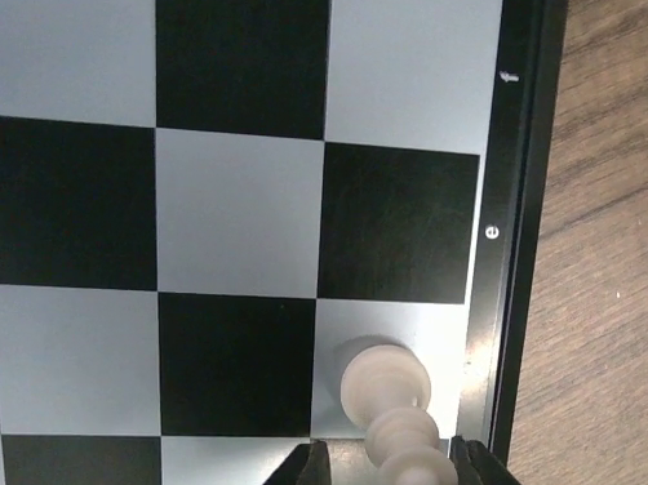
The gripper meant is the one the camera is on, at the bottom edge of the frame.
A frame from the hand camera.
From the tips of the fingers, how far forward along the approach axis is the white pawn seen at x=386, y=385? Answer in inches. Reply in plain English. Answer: Counting only the direction the gripper points, the white pawn seen at x=386, y=385 is ahead of the jaw tips by 0.3 inches.
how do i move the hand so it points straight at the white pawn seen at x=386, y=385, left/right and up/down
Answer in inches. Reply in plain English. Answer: To center the white pawn seen at x=386, y=385 on the tool axis, the gripper moves 0.0 inches left and 0.6 inches up.
